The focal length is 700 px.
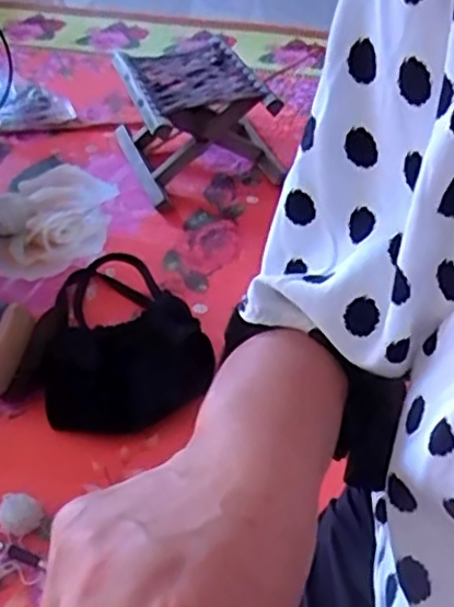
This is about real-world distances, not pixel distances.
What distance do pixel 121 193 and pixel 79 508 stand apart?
41.01 inches

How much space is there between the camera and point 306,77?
1563 mm

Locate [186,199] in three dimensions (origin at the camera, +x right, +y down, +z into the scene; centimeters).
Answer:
(-6.9, -17.6, 121.0)

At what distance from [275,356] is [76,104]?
49.51 inches

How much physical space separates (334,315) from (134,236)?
0.87 m

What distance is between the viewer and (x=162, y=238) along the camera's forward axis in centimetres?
113.6

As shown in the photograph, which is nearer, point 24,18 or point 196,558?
point 196,558

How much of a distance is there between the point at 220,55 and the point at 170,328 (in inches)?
24.86

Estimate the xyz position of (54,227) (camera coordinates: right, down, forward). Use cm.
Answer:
(-27.9, -12.3, 115.7)

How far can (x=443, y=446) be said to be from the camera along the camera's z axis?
246 millimetres

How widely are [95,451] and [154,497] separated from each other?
637 mm

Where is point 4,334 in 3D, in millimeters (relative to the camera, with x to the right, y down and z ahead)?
(-282, 40, 907)

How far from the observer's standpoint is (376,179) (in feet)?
0.98

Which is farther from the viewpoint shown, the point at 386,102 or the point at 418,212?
the point at 386,102

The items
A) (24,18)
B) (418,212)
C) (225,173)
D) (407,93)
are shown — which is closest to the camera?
(418,212)

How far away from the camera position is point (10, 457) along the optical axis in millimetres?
848

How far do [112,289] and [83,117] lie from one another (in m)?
0.53

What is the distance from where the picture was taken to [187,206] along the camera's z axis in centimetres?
120.1

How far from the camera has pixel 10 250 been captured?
1112 millimetres

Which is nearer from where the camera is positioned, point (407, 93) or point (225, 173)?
point (407, 93)

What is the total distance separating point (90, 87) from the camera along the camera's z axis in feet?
4.88

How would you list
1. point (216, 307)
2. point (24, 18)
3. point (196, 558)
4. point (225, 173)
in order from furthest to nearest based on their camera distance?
1. point (24, 18)
2. point (225, 173)
3. point (216, 307)
4. point (196, 558)

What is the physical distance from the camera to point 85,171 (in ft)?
4.25
